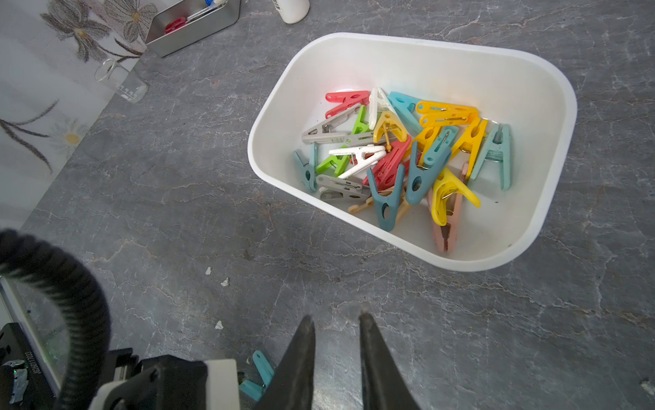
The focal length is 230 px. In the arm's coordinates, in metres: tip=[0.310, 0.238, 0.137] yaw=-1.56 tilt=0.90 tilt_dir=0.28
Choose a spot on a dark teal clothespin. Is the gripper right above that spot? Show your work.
Dark teal clothespin: pixel (308, 168)
Spot straight below the gripper: (378, 316)
Error right in the image ≈ -0.067 m
Error up in the image ≈ 0.141 m
Image right, in the arm's axes = (cos(yaw), sin(yaw)) = (cos(-1.56), sin(-1.56)) = (0.011, -1.000)
Image up, in the arm's axes = (-sin(yaw), cos(yaw)) = (1.000, 0.011)
Move = error right × image right + error up × image up = -0.067 × (0.011, -1.000) + 0.141 × (1.000, 0.011) = (0.140, 0.069) m
Goal = tip + move = (0.310, 0.238) + (0.140, 0.069) = (0.450, 0.307) m
Distance to move = √(0.140² + 0.069²) = 0.156 m
Lined up (within 0.02 m)? 0.156 ≥ 0.02, so no
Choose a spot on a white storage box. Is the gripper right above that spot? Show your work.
White storage box: pixel (519, 91)
Spot straight below the gripper: (378, 316)
Error right in the image ≈ 0.130 m
Error up in the image ≈ 0.159 m
Image right, in the arm's axes = (cos(yaw), sin(yaw)) = (cos(-1.56), sin(-1.56)) = (0.011, -1.000)
Image up, in the arm's axes = (-sin(yaw), cos(yaw)) = (1.000, 0.011)
Move = error right × image right + error up × image up = 0.130 × (0.011, -1.000) + 0.159 × (1.000, 0.011) = (0.160, -0.128) m
Goal = tip + move = (0.310, 0.238) + (0.160, -0.128) = (0.470, 0.110) m
Distance to move = √(0.160² + (-0.128)²) = 0.205 m
Lined up (within 0.02 m)? 0.205 ≥ 0.02, so no
